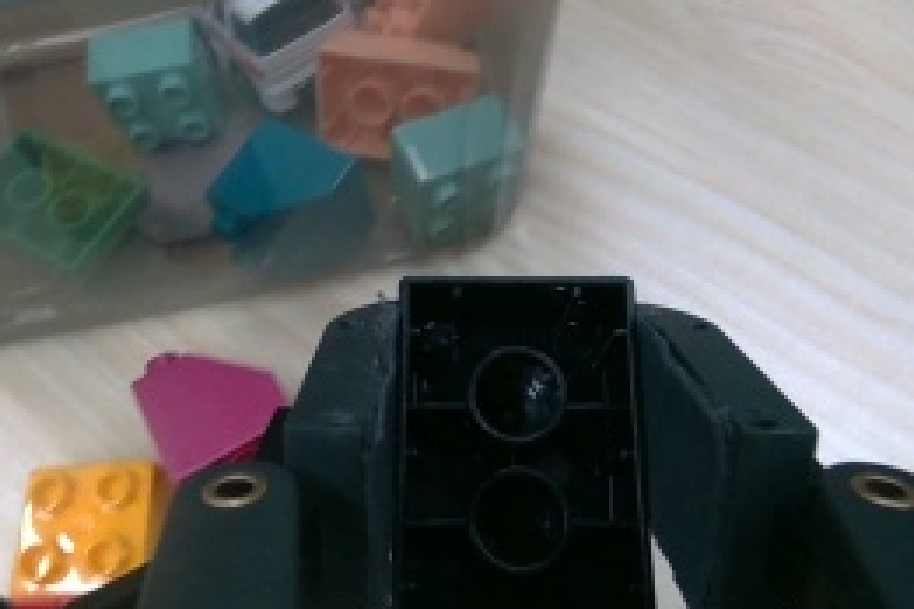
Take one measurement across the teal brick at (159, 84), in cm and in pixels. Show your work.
Real size: about 2.2 cm
Opposite edges: (99, 97), (219, 73)
Size in the image = sqrt((219 - 99)^2 + (97 - 73)^2) = 122 px
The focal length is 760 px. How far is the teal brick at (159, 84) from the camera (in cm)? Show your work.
Depth = focal length * real size / size in the image = 760 * 2.2 / 122 = 13.7 cm
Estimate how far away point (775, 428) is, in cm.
7.3
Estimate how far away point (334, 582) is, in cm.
7.7
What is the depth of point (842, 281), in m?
0.219
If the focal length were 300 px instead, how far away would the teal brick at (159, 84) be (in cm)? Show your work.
Depth = focal length * real size / size in the image = 300 * 2.2 / 122 = 5.4 cm
